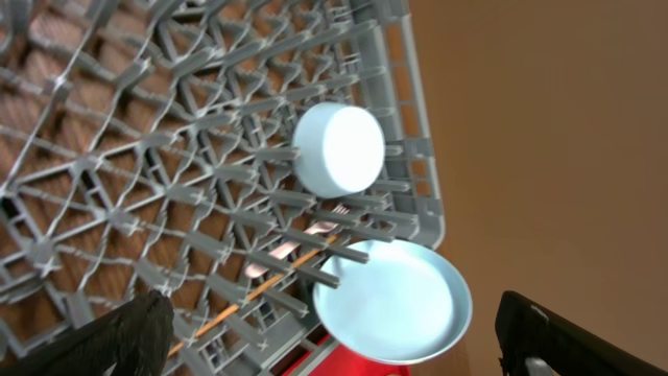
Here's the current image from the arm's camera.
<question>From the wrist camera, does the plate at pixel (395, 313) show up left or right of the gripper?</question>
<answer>Right</answer>
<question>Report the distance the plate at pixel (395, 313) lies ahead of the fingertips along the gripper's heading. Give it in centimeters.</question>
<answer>About 22.8 centimeters</answer>
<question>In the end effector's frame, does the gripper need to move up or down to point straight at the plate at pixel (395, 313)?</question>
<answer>Down</answer>
